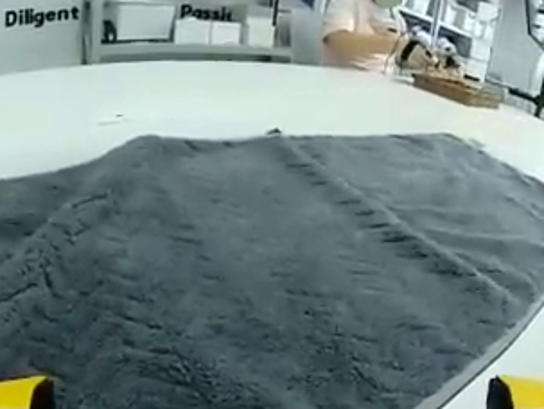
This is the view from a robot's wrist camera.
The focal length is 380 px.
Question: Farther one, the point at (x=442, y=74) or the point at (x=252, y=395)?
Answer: The point at (x=442, y=74).

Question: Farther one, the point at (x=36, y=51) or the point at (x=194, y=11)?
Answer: The point at (x=194, y=11).

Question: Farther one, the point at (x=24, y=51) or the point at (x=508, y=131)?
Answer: The point at (x=24, y=51).

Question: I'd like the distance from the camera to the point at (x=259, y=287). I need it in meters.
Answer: 0.21 m.

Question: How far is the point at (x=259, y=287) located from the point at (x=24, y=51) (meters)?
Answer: 2.69 m.

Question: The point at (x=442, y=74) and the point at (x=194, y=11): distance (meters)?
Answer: 2.04 m.

